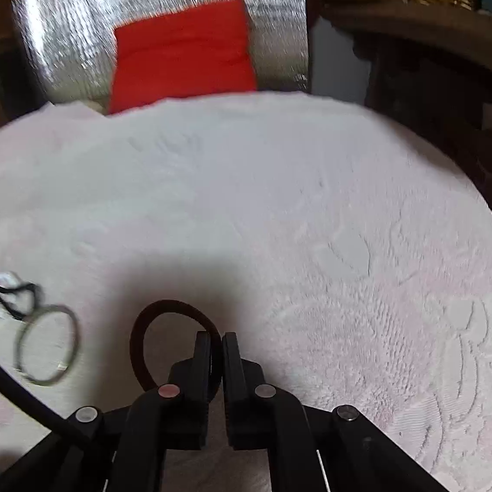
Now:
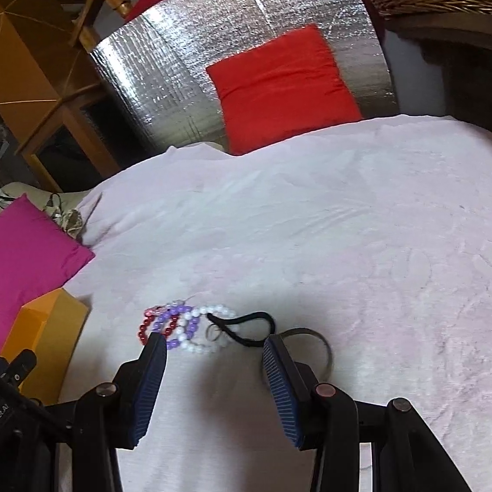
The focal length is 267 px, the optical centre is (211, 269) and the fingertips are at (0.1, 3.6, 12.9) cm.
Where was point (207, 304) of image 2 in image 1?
[3, 271]
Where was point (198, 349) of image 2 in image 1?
out of view
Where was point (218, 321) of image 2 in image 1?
out of view
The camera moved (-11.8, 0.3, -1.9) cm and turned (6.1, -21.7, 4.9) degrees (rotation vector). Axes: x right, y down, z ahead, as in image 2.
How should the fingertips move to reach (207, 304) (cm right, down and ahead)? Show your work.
In image 1: (3, 271)
Lens distortion: too large to triangulate
Depth by eye ≈ 30.2 cm
Right of the camera = (x - centre x) · depth / focal length = (207 - 211) · 30.2 / 267 = -0.5 cm
Down from the camera = (y - centre y) · depth / focal length = (304 - 269) · 30.2 / 267 = 4.0 cm
Offset = (right, down, depth) - fingertips = (-0.5, 4.0, 30.2) - (0.1, 3.6, 12.9) = (-0.6, 0.4, 17.3) cm
Is that point where the fingertips would close? no
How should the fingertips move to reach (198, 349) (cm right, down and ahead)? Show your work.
In image 1: out of view, so can't triangulate
Depth by eye ≈ 26.3 cm
Right of the camera ≈ -1.3 cm
Down from the camera ≈ 8.2 cm
Offset = (right, down, depth) - fingertips = (-1.3, 8.2, 26.3) - (0.1, 3.6, 12.9) = (-1.4, 4.6, 13.4) cm
Is that point where the fingertips would close? no
